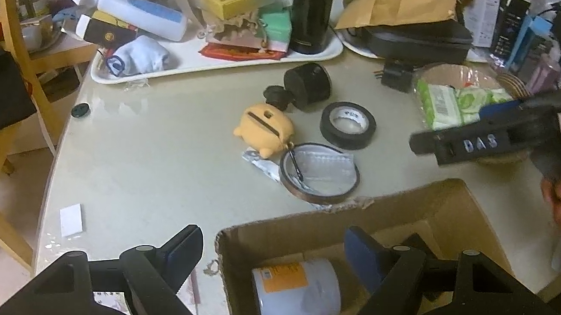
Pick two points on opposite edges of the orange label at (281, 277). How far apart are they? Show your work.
Physical size ≈ 3.2 cm
Opposite edges: (262, 281), (305, 273)
Apparent size = √((305 - 262)² + (281 - 273)²) = 44 px
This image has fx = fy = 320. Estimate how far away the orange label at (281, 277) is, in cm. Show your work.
Depth = focal length × physical size / apparent size = 320 × 3.2 / 44 = 23.3 cm
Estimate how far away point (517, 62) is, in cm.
52.7
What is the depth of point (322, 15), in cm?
48.0
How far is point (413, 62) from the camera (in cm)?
50.6
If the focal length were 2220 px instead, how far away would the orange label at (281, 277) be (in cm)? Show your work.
Depth = focal length × physical size / apparent size = 2220 × 3.2 / 44 = 161.5 cm
